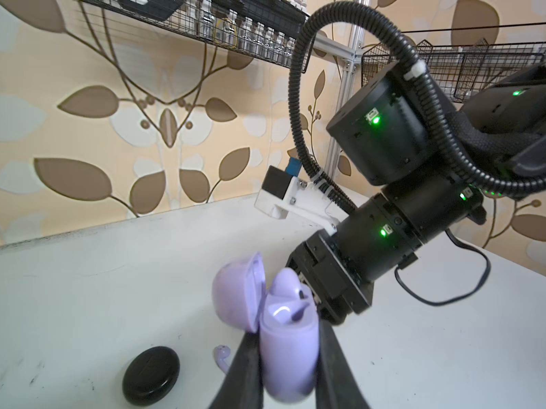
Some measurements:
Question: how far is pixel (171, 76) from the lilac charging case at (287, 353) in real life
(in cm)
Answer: 55.2

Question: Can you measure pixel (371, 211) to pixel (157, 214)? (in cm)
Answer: 49.0

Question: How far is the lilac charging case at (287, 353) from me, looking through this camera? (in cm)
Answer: 6.9

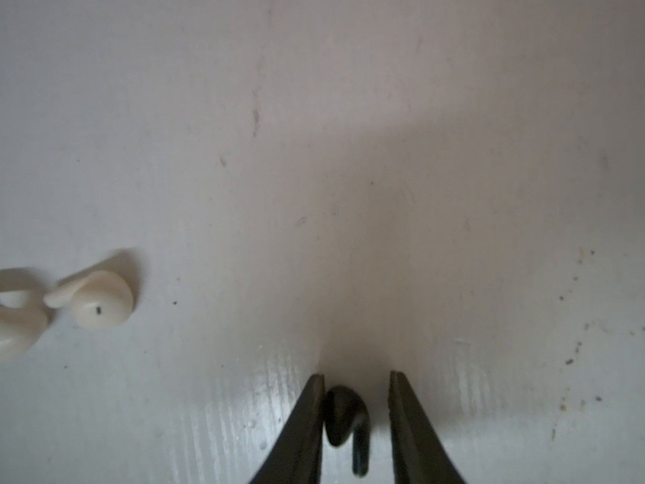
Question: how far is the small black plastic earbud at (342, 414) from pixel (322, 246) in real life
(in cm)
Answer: 5.6

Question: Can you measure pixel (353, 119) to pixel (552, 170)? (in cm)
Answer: 6.8

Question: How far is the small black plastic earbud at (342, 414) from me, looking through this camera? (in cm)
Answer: 9.7

